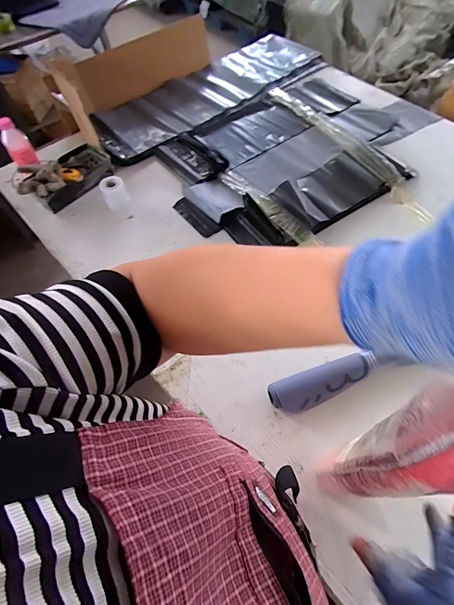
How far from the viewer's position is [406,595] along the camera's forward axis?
308 mm

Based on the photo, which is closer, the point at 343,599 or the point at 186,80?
the point at 343,599

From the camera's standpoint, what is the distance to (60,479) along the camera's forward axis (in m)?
0.19

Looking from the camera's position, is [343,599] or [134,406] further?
[343,599]

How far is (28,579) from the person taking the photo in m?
0.15

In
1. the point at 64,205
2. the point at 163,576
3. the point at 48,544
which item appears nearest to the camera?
the point at 48,544

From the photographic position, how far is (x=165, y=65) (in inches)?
44.31

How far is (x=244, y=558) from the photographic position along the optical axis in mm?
250

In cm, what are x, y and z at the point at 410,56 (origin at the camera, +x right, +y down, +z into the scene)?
(116.4, -156.1, 213.0)

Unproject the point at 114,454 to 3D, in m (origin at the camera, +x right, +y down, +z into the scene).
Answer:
(-0.074, 0.101, 0.222)

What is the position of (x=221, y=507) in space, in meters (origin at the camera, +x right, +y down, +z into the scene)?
(-0.004, 0.153, 0.251)

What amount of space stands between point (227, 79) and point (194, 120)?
0.752 ft

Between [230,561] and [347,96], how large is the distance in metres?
1.29

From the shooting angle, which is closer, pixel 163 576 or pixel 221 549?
pixel 163 576

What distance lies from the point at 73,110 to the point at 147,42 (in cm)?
31.0

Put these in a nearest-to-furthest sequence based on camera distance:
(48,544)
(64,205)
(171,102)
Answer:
(48,544) → (64,205) → (171,102)

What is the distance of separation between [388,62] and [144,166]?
2.09m

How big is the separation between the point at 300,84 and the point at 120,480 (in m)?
1.28

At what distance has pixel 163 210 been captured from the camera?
897mm

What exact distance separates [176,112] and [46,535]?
3.892 feet

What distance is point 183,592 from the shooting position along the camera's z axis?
194 mm

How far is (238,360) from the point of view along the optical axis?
0.68 metres

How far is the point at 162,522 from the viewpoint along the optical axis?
210mm
